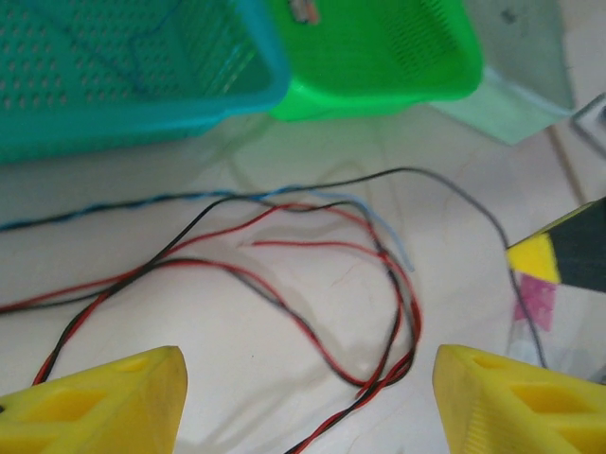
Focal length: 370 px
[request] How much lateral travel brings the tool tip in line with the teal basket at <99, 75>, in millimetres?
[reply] About 173mm to the left, I think.
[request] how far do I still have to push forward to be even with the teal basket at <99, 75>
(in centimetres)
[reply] 26.0cm along the approach axis.
